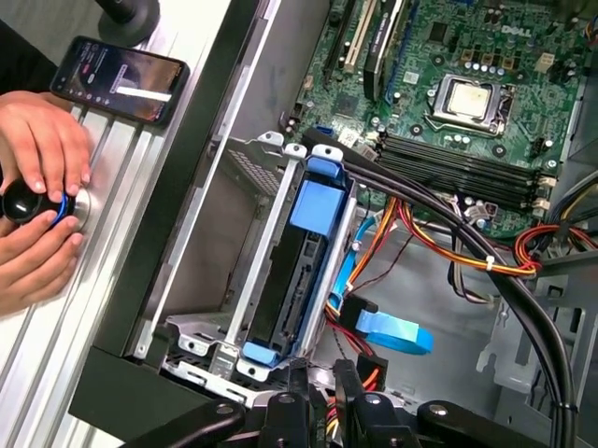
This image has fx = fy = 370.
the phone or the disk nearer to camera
the disk
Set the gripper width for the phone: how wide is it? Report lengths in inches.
approx. 3.1 inches
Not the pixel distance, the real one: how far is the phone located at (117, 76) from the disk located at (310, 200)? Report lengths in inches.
approx. 13.6 inches
